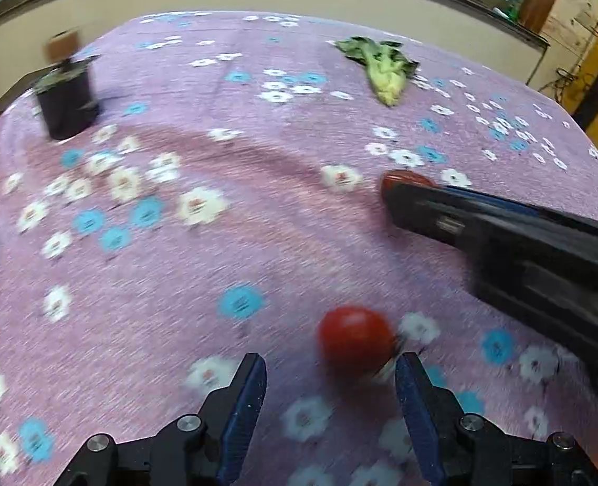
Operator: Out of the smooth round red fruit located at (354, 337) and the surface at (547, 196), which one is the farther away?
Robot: The surface at (547, 196)
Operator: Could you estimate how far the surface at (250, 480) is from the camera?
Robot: 10.3 cm
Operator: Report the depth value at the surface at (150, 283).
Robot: 15.1 cm
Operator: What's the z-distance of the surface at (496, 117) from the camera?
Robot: 34.0 cm
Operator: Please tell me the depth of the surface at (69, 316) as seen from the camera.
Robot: 13.4 cm
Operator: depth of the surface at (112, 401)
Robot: 11.4 cm
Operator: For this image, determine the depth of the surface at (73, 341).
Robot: 12.6 cm
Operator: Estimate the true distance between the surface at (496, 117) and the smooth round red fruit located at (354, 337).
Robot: 37.6 cm
